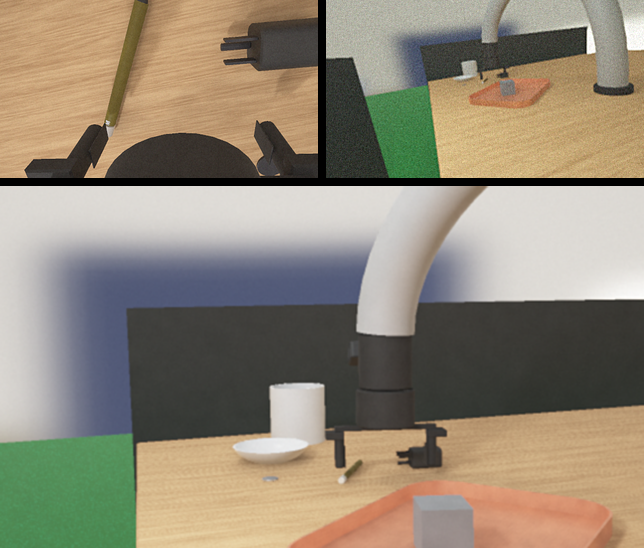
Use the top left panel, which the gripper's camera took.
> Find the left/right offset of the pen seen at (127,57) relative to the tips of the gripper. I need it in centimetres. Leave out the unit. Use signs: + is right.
-3.3
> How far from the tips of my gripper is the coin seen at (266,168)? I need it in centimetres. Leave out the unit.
8.7
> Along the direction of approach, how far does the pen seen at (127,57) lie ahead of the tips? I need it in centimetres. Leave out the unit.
1.0
